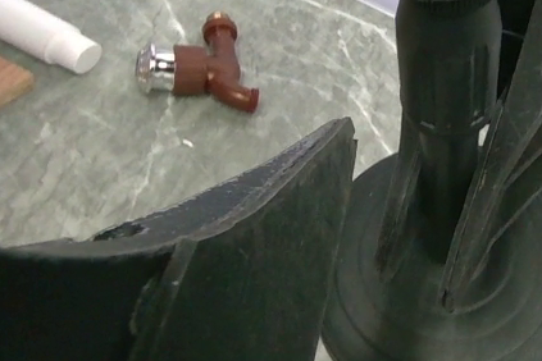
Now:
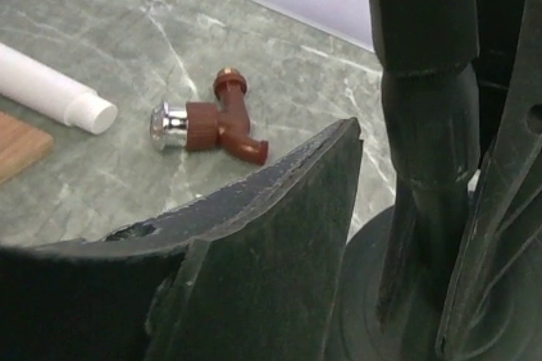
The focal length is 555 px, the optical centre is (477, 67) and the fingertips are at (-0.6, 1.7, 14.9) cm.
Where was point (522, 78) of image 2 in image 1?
[541, 23]
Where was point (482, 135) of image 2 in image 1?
[499, 78]
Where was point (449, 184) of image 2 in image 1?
[462, 129]
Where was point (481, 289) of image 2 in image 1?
[485, 242]
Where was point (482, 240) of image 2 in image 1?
[490, 191]
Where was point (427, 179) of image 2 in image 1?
[440, 123]
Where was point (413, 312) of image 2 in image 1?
[411, 262]
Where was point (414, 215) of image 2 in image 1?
[419, 162]
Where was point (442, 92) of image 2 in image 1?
[465, 23]
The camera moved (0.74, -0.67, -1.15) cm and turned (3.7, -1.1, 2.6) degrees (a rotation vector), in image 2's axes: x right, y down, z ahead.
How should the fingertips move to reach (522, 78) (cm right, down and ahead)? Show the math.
In image 1: (541, 23)
Lens distortion: small
Without the rotation = (541, 23) rotated by (-3.7, 1.1, -2.6) degrees = (550, 56)
Disparity in x = 550 − 522 = 28 px
Pixels from centre = 550 − 477 = 73 px
Depth = (focal length × move right − pixels from centre × move ahead) ÷ disparity = (555 × 0.74 − 73 × (-1.15)) ÷ 28 = (410.7 − (-83.95)) ÷ 28 = 494.65 ÷ 28 = 17.7 cm
Right of the camera = (x − centre x) × depth ÷ focal length = (522 − 477) × 17.7 ÷ 555 = 1.4 cm
Down from the camera = (y − centre y) × depth ÷ focal length = (78 − 67) × 17.7 ÷ 555 = 0.4 cm
Offset = (right, down, depth) − fingertips = (1.4, 0.4, 17.7) − (-0.6, 1.7, 14.9) = (2.0, -1.3, 2.8) cm
Between the fingers? no
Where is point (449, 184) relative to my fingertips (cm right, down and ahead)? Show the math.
In image 1: (462, 129)
Lens distortion: small
Without the rotation = (462, 129) rotated by (-3.7, 1.1, -2.6) degrees = (476, 166)
Disparity in x = 476 − 449 = 27 px
Pixels from centre = 476 − 477 = -1 px
Depth = (focal length × move right − pixels from centre × move ahead) ÷ disparity = (555 × 0.74 − (-1) × (-1.15)) ÷ 27 = (410.7 − 1.15) ÷ 27 = 409.55 ÷ 27 = 15.2 cm
Right of the camera = (x − centre x) × depth ÷ focal length = (449 − 477) × 15.2 ÷ 555 = -0.8 cm
Down from the camera = (y − centre y) × depth ÷ focal length = (184 − 67) × 15.2 ÷ 555 = 3.2 cm
Offset = (right, down, depth) − fingertips = (-0.8, 3.2, 15.2) − (-0.6, 1.7, 14.9) = (-0.2, 1.5, 0.3) cm
Between the fingers? maybe
